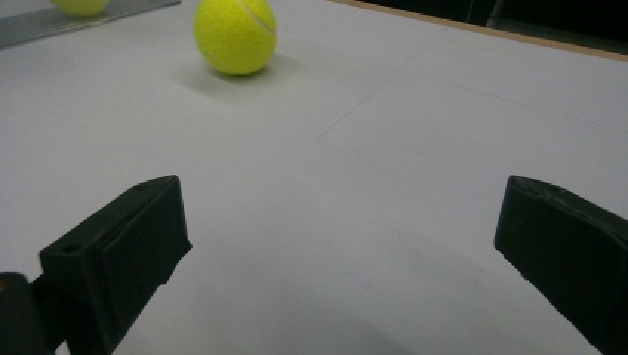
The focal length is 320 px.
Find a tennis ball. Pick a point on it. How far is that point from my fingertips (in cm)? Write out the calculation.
Where the fingertips would meet: at (338, 196), depth: about 11.2 cm
Tennis ball: at (234, 22), depth: about 22.9 cm
Forward = object depth - fingertip depth = 22.9 - 11.2 = 11.7 cm
Right of the fingertips: about -6.5 cm
Down from the fingertips: about -11.7 cm
Straight-line distance = sqrt(forward^2 + right^2 + down^2) = sqrt(11.7^2 + (-6.5)^2 + (-11.7)^2) = 17.8 cm
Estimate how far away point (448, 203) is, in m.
0.17
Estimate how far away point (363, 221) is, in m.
0.16
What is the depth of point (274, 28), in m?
0.25
